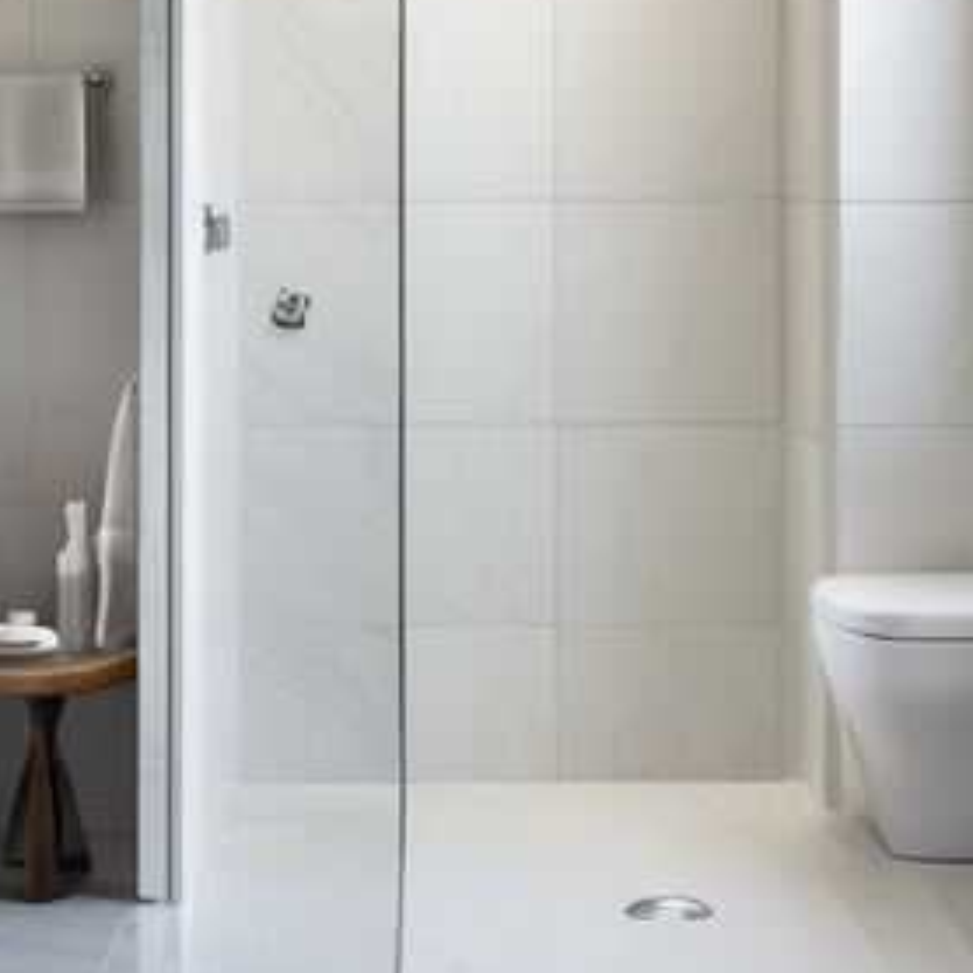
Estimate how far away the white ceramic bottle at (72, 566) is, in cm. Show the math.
Edge pixels: (75, 497), (74, 654)
True size ≈ 25.2 cm
Size in the image = √((75 - 74)² + (654 - 497)²) = 157 px
Focal length ≈ 1980 px
Depth = focal length × true size / size in the image = 1980 × 25.2 / 157 = 317.8 cm
